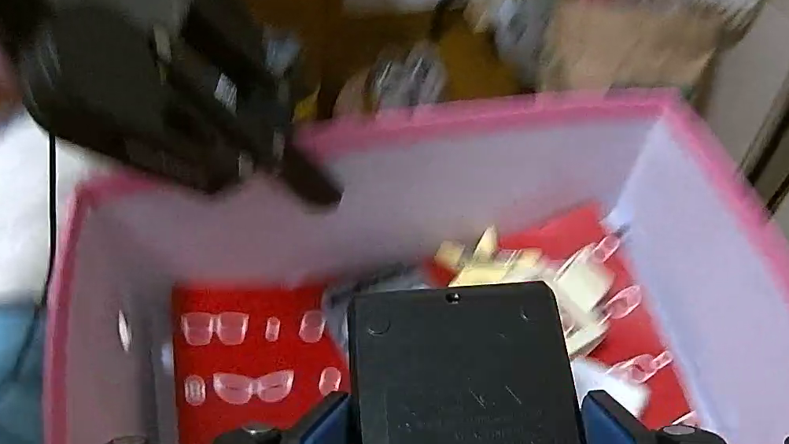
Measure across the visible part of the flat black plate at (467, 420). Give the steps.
True size ≈ 5.0 cm
Opposite edges: (351, 436), (581, 423)
Size in the image = √((581 - 351)² + (436 - 423)²) = 230 px
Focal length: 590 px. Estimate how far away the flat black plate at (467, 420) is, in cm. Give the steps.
Depth = focal length · true size / size in the image = 590 · 5.0 / 230 = 12.8 cm
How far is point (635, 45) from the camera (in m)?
0.993
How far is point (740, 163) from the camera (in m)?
1.199
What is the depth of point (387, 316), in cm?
13.8
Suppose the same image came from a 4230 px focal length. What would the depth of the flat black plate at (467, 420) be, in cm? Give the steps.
Depth = focal length · true size / size in the image = 4230 · 5.0 / 230 = 92.0 cm
